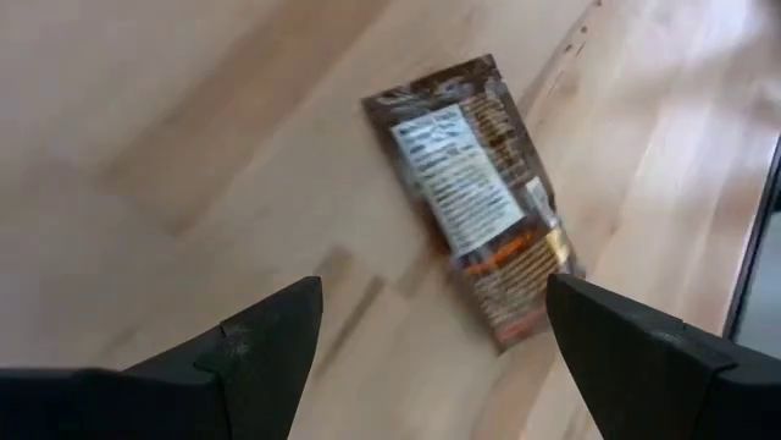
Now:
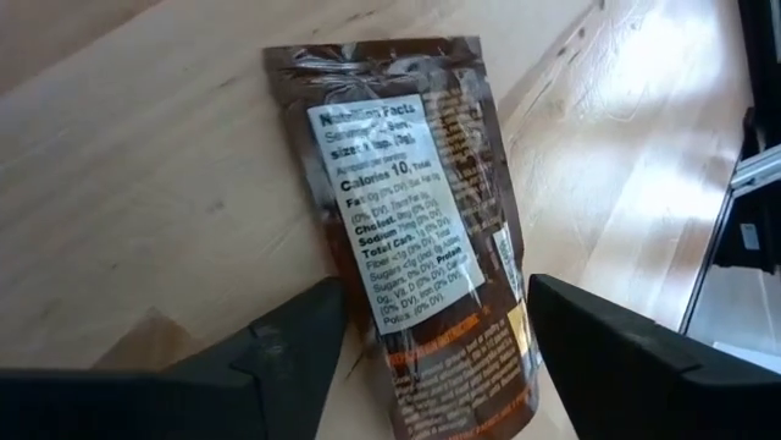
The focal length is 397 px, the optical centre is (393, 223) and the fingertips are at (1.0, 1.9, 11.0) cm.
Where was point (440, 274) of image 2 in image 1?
[491, 213]
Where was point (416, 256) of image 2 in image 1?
[473, 204]
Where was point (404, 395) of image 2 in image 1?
[479, 290]
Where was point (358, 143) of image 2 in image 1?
[424, 142]
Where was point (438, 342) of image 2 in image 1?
[494, 253]
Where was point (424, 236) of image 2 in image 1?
[476, 191]
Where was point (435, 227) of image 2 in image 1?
[483, 185]
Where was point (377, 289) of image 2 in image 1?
[451, 227]
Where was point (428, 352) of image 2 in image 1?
[489, 261]
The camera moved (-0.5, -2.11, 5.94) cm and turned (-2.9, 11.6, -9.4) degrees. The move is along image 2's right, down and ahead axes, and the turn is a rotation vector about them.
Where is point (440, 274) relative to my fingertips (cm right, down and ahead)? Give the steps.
Match in image 1: (491, 213)
Lens distortion: small
Corrected for the turn = (491, 213) rotated by (2.9, -11.6, 9.4) degrees = (411, 203)
Disparity in y = 203 - 274 = -71 px
Pixels from centre = 203 - 223 = -20 px
Depth = (focal length * move down - pixels from centre * move ahead) / disparity = (397 * (-2.11) - (-20) * 5.94) / (-71) = (-837.67 - (-118.8)) / (-71) = -718.87 / (-71) = 10.1 cm
Right of the camera = (x - centre x) * depth / focal length = (440 - 393) * 10.1 / 397 = 1.2 cm
Down from the camera = (y - centre y) * depth / focal length = (274 - 223) * 10.1 / 397 = 1.3 cm
Offset = (right, down, depth) - fingertips = (1.2, 1.3, 10.1) - (1.0, 1.9, 11.0) = (0.2, -0.6, -0.9) cm
Between the fingers? yes
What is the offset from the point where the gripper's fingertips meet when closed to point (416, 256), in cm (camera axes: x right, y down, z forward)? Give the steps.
Match in image 1: (473, 204)
Lens distortion: small
Corrected for the turn = (473, 204) rotated by (2.9, -11.6, 9.4) degrees = (396, 191)
Disparity in y = 191 - 256 = -65 px
Pixels from centre = 191 - 223 = -32 px
Depth = (focal length * move down - pixels from centre * move ahead) / disparity = (397 * (-2.11) - (-32) * 5.94) / (-65) = (-837.67 - (-190.08)) / (-65) = -647.59 / (-65) = 10.0 cm
Right of the camera = (x - centre x) * depth / focal length = (416 - 393) * 10.0 / 397 = 0.6 cm
Down from the camera = (y - centre y) * depth / focal length = (256 - 223) * 10.0 / 397 = 0.8 cm
Offset = (right, down, depth) - fingertips = (0.6, 0.8, 10.0) - (1.0, 1.9, 11.0) = (-0.4, -1.1, -1.0) cm
Between the fingers? maybe
